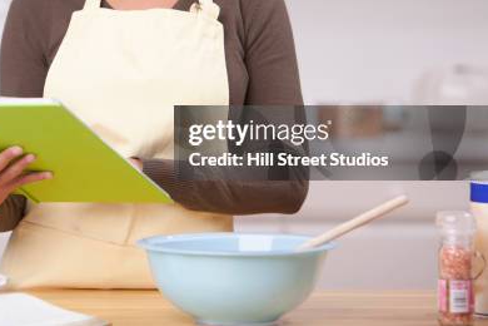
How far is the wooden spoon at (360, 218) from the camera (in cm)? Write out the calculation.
Edges: (300, 249), (407, 196)
True size parallel to the image plane ≈ 15.4 cm
Size in the image = sqrt((407 - 300)^2 + (249 - 196)^2) = 119 px
Focal length ≈ 2080 px
Depth = focal length * true size / size in the image = 2080 * 15.4 / 119 = 269.2 cm
